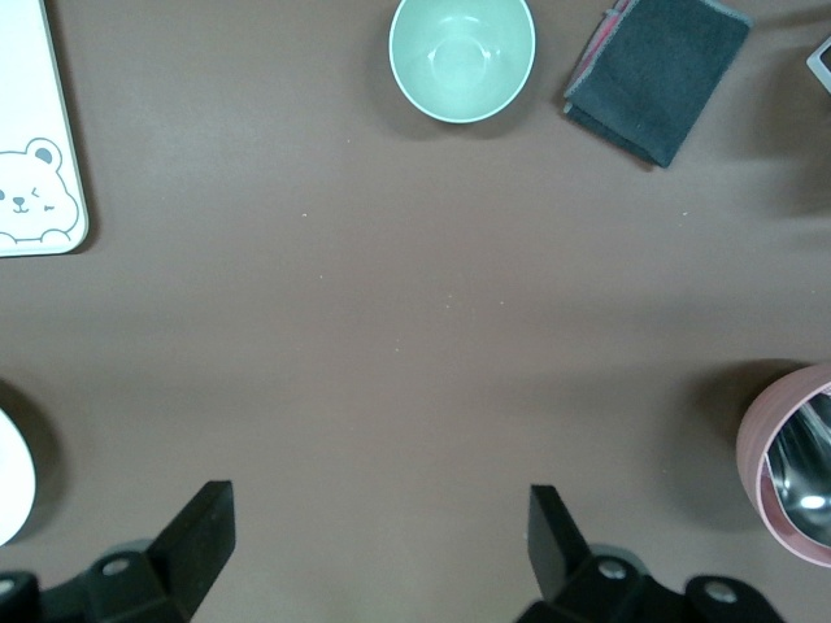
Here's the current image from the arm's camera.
If I want the jaws centered on the green bowl at (460, 52) vertically in the wrist view, how far up or down do I go? 26.0 cm up
would 42 cm of forward travel leave the gripper short of the green bowl at (460, 52) no
what sideways move puts the gripper in line with the green bowl at (460, 52)? 5.1 cm right
How far is the pink bowl at (777, 403) in front of your fingers, counting only the direction they point? 28.3 cm
